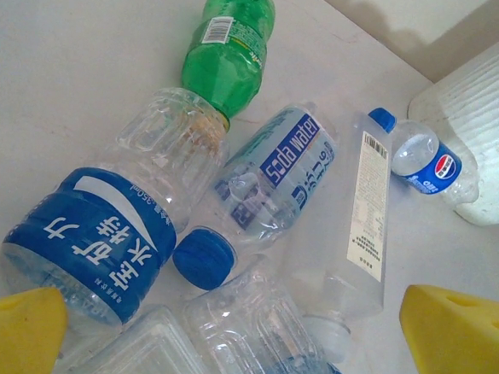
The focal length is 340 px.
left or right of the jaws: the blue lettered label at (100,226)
Left
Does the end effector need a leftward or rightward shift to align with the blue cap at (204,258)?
Left
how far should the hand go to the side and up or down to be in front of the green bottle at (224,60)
0.4 centimetres left, 4.6 centimetres up
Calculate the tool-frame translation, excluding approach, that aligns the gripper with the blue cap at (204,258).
1.4 centimetres left, 4.3 centimetres down
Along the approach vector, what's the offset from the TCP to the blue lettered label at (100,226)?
Roughly 4.1 centimetres
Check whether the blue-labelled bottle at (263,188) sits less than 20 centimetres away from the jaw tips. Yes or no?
Yes
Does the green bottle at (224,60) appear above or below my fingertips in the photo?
Above
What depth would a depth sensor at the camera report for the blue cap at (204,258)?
Roughly 17.8 centimetres
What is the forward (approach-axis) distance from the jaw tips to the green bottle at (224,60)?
Roughly 17.2 centimetres
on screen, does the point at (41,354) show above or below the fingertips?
Below
